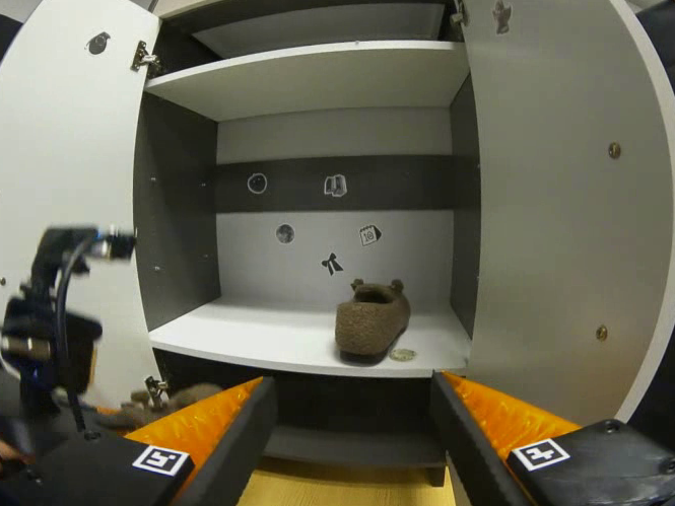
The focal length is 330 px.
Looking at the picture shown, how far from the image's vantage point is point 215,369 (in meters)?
0.593

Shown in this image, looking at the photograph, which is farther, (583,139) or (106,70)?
(106,70)

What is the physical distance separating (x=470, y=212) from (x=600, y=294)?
345 millimetres

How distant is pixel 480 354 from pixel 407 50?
1.398ft

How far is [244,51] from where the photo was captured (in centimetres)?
54.3

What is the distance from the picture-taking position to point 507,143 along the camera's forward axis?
0.246 metres

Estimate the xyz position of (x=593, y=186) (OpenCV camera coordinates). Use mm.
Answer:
(136, -39, 130)

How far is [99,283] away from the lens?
1.104 feet

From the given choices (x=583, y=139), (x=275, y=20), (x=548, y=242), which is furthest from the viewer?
(x=275, y=20)

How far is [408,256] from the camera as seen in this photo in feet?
2.100

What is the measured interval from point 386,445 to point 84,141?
657 mm

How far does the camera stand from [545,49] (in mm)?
140

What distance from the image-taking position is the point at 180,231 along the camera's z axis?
0.549 metres

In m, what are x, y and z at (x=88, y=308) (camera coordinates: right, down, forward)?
(-0.311, 0.084, 0.314)

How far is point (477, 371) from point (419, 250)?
350 mm

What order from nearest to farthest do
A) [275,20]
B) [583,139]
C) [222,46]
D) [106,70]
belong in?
[583,139]
[106,70]
[275,20]
[222,46]

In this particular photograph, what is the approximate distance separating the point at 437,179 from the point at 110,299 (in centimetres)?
60.9

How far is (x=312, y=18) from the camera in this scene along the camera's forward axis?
1.408ft

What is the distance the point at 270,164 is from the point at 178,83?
295mm

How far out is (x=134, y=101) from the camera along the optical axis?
354mm

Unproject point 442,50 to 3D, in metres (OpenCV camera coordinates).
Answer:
(0.131, -0.288, 0.318)

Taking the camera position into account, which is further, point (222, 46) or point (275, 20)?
point (222, 46)

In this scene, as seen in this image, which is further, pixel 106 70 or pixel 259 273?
pixel 259 273
